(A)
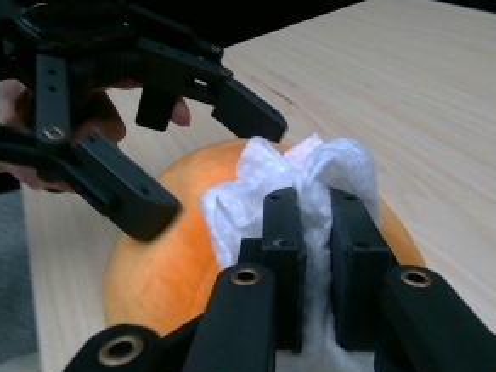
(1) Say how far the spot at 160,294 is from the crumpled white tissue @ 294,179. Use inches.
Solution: 1.9
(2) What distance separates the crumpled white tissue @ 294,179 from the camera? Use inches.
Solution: 3.8
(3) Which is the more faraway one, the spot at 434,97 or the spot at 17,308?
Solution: spot at 17,308
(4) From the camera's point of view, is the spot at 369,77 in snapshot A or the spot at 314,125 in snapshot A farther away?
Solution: spot at 369,77 in snapshot A
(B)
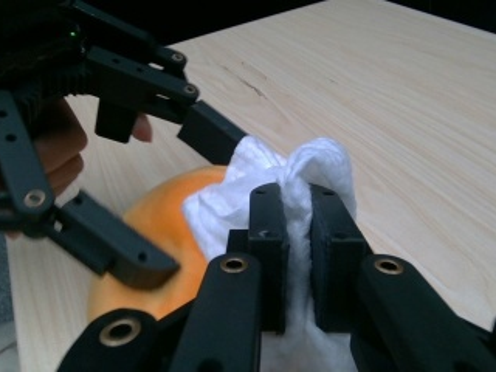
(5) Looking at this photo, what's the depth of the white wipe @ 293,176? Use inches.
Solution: 3.8
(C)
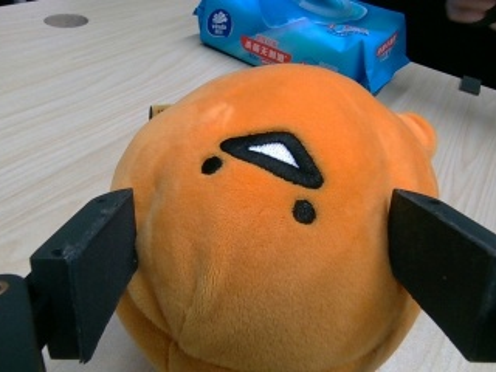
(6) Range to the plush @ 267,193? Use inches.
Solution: 3.2
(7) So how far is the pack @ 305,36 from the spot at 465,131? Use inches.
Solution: 6.9
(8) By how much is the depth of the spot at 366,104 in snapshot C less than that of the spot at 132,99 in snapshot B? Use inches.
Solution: 1.8
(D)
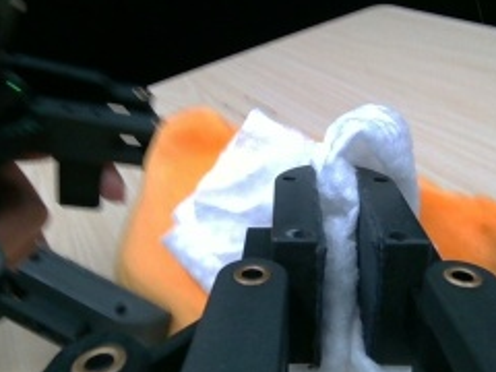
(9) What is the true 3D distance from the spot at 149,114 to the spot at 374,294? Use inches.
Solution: 5.2
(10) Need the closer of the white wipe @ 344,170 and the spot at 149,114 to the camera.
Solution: white wipe @ 344,170
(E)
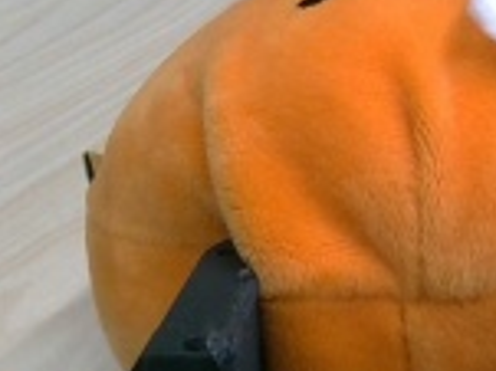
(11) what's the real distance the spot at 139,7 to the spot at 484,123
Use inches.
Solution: 11.0
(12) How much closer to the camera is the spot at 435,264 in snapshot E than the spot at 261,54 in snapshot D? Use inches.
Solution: 19.2
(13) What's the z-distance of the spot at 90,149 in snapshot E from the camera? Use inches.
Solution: 10.5
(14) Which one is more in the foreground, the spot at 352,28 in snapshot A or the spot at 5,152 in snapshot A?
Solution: spot at 5,152 in snapshot A
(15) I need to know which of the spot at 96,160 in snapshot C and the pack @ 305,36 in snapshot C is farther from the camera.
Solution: pack @ 305,36 in snapshot C
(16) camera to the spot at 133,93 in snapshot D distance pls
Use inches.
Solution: 7.3
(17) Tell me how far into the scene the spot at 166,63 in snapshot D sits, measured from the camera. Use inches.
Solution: 30.6
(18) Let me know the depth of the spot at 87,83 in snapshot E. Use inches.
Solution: 11.7
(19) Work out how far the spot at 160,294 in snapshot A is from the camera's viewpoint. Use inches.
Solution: 4.0
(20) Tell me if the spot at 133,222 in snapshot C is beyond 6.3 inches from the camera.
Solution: No.
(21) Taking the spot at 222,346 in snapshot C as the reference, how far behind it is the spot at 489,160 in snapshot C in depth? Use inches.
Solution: 8.6
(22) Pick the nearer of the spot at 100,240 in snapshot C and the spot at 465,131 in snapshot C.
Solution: spot at 100,240 in snapshot C
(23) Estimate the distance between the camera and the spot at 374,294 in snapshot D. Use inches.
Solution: 2.9
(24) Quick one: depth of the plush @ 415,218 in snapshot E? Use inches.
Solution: 3.1
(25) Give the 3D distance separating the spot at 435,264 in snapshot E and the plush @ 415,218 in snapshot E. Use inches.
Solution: 0.2
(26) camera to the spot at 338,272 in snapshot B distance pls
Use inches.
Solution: 2.9
